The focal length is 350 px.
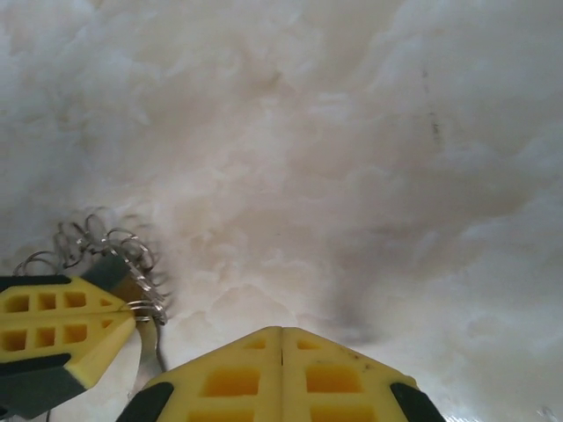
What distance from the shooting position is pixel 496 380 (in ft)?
0.433

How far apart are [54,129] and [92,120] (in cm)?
3.8

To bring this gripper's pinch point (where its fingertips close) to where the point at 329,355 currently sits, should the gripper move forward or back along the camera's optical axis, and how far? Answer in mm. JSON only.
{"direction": "back", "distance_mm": 20}

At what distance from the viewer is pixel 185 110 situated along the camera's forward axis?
0.194 metres

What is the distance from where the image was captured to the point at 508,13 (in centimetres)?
13.5

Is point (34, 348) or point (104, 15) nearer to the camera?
point (34, 348)

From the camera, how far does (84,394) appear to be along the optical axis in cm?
21.6

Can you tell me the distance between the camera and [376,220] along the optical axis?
5.97 inches

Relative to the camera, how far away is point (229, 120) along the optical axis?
0.597 feet

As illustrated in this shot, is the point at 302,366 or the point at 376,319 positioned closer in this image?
the point at 302,366

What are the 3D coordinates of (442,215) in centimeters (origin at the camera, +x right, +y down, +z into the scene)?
(6.6, 0.0, 14.1)

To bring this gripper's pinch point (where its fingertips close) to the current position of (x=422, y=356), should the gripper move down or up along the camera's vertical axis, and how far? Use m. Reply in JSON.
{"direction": "down", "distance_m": 0.023}

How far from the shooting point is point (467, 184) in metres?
0.138

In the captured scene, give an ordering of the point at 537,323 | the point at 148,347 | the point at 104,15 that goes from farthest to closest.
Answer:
1. the point at 104,15
2. the point at 148,347
3. the point at 537,323

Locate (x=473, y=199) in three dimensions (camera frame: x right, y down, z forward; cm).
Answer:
(7.7, -0.6, 13.7)

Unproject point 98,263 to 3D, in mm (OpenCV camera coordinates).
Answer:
(-113, 30, 212)

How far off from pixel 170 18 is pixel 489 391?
9.59 inches

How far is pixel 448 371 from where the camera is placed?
0.454 ft

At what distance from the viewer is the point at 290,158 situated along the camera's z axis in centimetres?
16.8

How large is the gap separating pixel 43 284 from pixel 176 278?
0.214 ft

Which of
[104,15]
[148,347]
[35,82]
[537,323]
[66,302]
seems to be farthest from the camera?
[35,82]

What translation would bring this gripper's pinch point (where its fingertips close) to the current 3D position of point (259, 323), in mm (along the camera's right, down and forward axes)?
(-11, 19, 78)

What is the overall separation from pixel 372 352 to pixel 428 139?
0.095 meters

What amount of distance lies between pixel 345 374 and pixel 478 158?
0.108 meters

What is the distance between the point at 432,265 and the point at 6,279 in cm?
20.0

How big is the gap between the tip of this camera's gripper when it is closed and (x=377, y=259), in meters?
0.072
